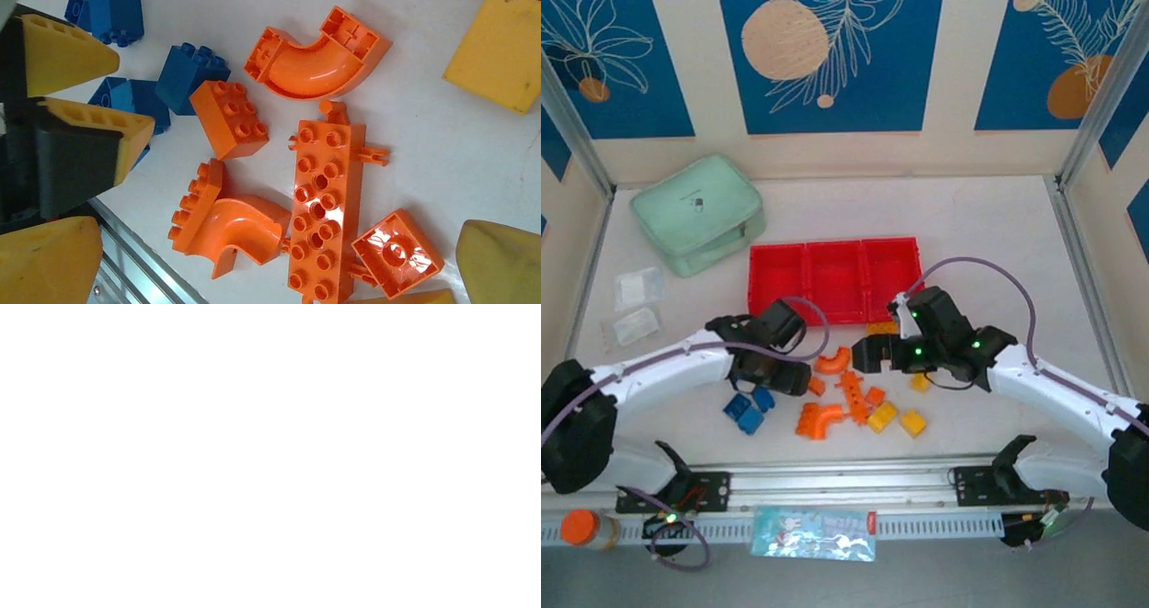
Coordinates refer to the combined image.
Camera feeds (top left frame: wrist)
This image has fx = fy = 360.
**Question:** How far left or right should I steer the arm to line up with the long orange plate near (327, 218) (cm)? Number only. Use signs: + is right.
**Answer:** 2.6

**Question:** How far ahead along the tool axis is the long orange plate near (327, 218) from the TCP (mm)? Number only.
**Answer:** 75

